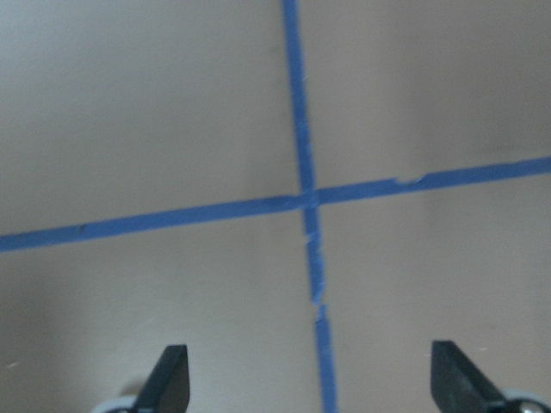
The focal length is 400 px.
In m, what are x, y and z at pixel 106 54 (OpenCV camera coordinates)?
(-0.104, -0.094, 0.244)

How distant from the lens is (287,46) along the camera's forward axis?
0.24 metres

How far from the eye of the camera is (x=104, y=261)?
0.24 metres

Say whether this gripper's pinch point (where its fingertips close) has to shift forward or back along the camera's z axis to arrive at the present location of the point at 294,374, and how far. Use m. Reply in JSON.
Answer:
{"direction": "forward", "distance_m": 0.080}

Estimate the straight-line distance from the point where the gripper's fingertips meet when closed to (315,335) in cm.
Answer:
8.3

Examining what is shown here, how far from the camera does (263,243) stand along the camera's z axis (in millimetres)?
242

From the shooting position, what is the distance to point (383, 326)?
9.52 inches

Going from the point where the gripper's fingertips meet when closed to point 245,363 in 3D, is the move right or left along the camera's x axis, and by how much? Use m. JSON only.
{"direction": "left", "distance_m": 0.031}

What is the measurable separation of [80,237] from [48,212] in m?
0.03

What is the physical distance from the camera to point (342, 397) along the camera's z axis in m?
0.24

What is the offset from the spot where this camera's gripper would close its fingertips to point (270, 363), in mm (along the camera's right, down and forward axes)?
(-16, 36, 80)

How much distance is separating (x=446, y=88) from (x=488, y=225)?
0.288 feet

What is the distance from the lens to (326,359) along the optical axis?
240 mm

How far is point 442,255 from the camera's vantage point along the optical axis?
24.2 cm

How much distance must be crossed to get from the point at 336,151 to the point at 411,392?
15.3 centimetres

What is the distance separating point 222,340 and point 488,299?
163mm

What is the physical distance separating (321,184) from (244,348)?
0.11m

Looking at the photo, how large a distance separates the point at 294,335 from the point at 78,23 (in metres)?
0.23

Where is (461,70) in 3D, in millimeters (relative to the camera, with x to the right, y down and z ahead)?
(113, -84, 244)

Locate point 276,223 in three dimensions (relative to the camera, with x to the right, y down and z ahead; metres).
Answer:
(0.000, 0.009, 0.242)

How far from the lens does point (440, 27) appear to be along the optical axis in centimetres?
24.4

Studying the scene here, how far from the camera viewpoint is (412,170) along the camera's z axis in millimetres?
243
